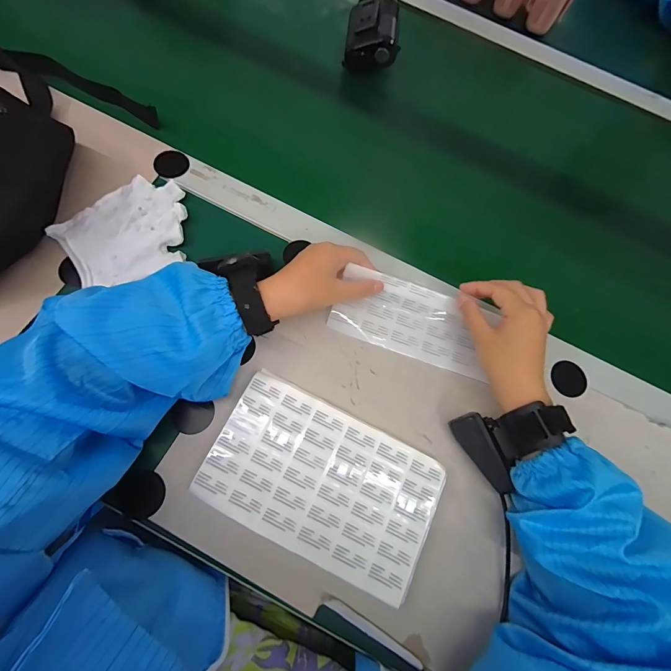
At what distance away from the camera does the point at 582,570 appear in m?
0.257

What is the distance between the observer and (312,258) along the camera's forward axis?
325mm

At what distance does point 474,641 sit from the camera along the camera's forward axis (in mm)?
297

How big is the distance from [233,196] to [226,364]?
0.658 feet

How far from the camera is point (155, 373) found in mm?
280

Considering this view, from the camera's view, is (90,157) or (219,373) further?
(90,157)

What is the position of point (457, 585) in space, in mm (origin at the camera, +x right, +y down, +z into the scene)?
(104, 212, 305)

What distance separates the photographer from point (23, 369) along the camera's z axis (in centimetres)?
24.5

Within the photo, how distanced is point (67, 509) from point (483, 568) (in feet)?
1.045

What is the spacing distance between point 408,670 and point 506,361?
0.259 m

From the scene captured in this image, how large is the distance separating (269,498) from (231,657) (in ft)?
0.332

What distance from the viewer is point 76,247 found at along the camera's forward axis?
1.185ft

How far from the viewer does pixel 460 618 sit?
0.986ft

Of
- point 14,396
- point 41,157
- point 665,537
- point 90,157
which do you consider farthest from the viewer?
point 90,157

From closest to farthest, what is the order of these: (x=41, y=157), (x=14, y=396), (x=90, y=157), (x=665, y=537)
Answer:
(x=14, y=396), (x=665, y=537), (x=41, y=157), (x=90, y=157)

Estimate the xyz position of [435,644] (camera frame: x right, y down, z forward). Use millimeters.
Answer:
(81, 252, 292)

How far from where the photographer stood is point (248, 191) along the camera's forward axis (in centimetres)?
40.6

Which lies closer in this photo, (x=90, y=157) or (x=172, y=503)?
(x=172, y=503)

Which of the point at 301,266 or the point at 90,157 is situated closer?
the point at 301,266

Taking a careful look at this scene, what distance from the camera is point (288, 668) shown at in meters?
0.247

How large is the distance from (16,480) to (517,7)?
31.79 inches

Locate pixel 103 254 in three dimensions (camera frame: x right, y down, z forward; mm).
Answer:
(-233, -82, 361)

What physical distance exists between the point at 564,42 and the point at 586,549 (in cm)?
88.0
